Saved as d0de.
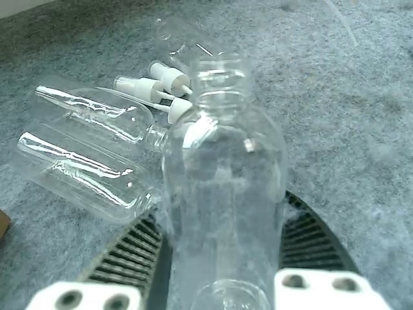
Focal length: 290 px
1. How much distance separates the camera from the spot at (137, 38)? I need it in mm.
333 mm
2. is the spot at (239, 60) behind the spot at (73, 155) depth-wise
Yes
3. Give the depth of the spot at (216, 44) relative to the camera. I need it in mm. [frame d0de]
324 mm
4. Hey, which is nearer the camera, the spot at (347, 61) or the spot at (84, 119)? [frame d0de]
The spot at (84, 119)
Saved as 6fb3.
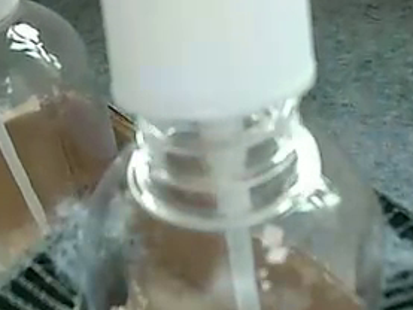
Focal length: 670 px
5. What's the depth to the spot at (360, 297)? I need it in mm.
91 mm
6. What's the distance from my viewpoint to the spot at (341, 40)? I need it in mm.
276 mm
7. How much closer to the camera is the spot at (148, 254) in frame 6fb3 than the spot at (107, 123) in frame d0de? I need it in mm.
168 mm
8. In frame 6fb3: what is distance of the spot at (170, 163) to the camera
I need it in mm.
81 mm
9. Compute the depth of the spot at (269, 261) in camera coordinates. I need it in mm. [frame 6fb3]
84 mm
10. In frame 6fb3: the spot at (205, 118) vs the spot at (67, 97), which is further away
The spot at (67, 97)
